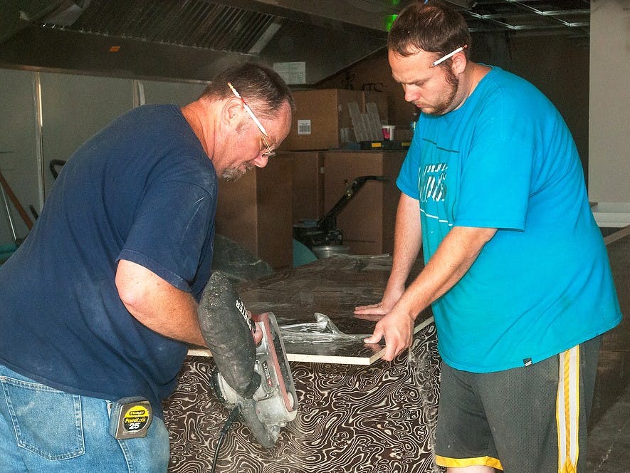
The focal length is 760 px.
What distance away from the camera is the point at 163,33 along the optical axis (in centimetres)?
418

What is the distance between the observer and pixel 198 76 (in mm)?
4768

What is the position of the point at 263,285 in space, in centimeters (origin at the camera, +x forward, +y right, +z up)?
(258, -17, -17)

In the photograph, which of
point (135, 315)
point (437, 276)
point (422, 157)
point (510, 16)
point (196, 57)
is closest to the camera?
point (135, 315)

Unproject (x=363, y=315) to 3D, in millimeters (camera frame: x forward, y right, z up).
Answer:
(2110, 135, -220)

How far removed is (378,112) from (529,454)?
16.3 ft

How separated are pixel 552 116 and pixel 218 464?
1.29m

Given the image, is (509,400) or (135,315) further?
(509,400)

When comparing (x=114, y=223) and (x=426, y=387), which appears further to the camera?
(x=426, y=387)

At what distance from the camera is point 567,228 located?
1.71 metres

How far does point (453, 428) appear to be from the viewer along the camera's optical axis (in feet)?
6.31

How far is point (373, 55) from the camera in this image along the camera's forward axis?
687 centimetres

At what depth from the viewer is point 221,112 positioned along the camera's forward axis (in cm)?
148

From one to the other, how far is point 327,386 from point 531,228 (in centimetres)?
73

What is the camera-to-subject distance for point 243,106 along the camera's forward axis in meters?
1.48

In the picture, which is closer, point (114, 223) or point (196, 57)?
point (114, 223)

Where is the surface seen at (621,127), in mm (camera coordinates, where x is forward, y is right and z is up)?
(5837, 2374, 846)

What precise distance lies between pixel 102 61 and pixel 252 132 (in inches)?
116

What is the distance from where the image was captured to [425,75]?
67.4 inches

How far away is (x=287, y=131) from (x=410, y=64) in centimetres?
34

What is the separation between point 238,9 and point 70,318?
131 inches

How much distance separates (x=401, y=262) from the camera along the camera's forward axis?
7.06 feet

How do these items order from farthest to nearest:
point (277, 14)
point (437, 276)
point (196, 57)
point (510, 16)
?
1. point (510, 16)
2. point (196, 57)
3. point (277, 14)
4. point (437, 276)
